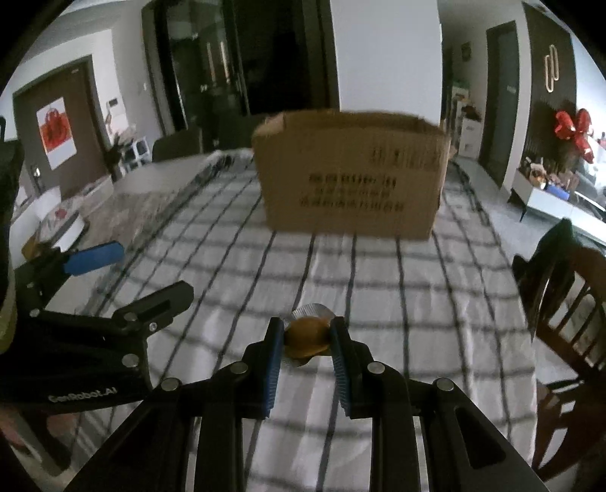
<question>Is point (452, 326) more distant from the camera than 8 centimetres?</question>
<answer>yes</answer>
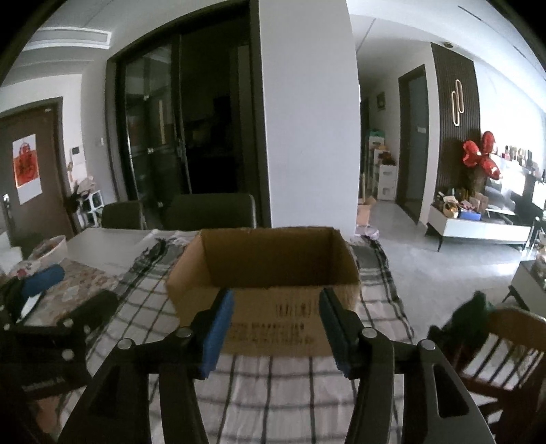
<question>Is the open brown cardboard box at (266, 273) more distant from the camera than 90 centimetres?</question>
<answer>no</answer>
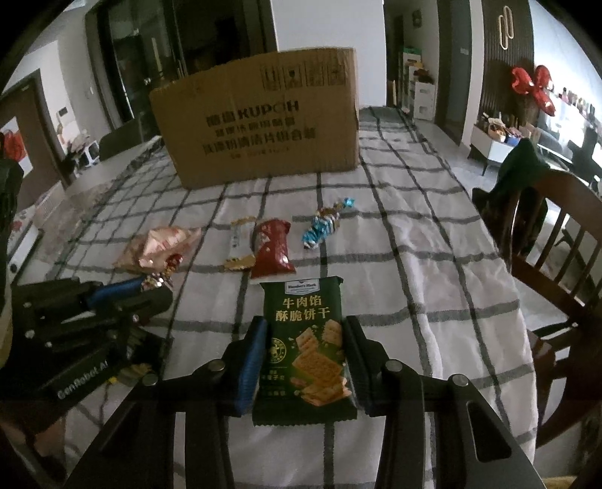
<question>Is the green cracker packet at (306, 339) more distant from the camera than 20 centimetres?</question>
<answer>no</answer>
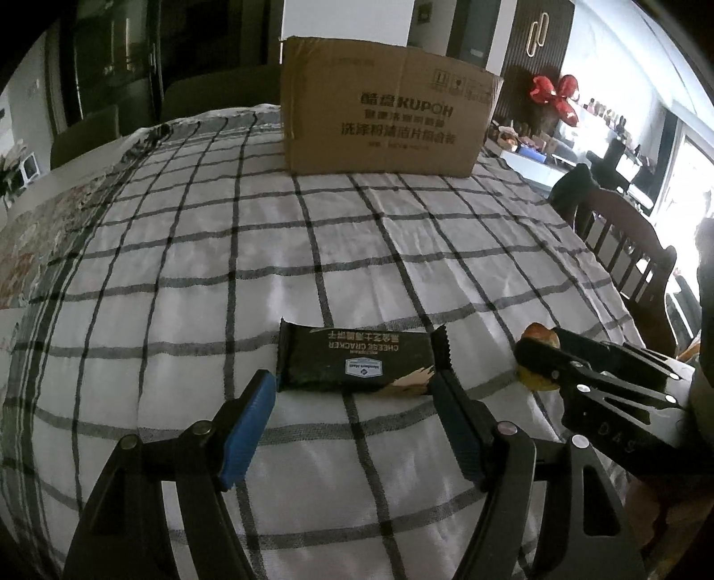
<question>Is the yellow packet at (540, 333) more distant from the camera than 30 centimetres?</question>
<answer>no</answer>
